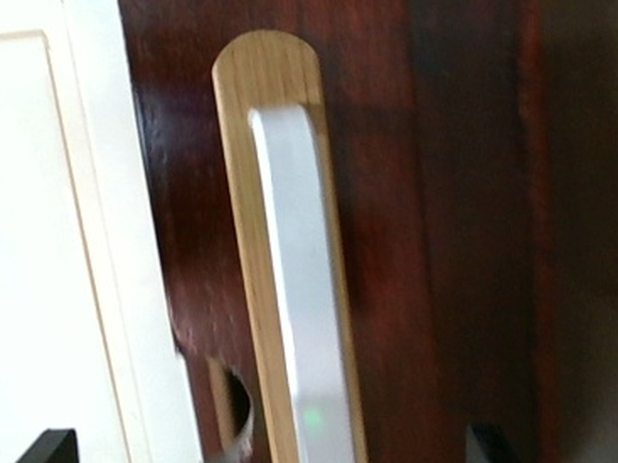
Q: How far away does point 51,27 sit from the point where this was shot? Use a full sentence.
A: From where the picture was taken, point 51,27 is about 30.9 centimetres away.
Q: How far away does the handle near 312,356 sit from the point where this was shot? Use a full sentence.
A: From where the picture was taken, the handle near 312,356 is about 16.5 centimetres away.
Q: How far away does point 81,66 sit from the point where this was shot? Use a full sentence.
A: From where the picture was taken, point 81,66 is about 31.6 centimetres away.
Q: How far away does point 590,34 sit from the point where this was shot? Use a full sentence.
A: From where the picture was taken, point 590,34 is about 27.5 centimetres away.
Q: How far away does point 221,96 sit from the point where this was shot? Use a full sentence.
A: From where the picture was taken, point 221,96 is about 17.5 centimetres away.
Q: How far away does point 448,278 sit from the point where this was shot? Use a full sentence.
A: From where the picture was taken, point 448,278 is about 35.4 centimetres away.
